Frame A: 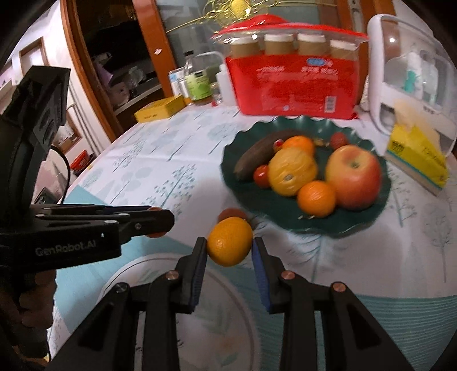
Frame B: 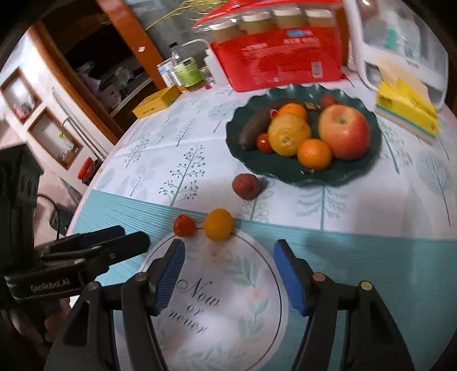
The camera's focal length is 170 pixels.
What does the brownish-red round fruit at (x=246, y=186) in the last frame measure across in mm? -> 35
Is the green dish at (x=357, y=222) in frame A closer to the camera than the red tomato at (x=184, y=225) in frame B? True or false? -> True.
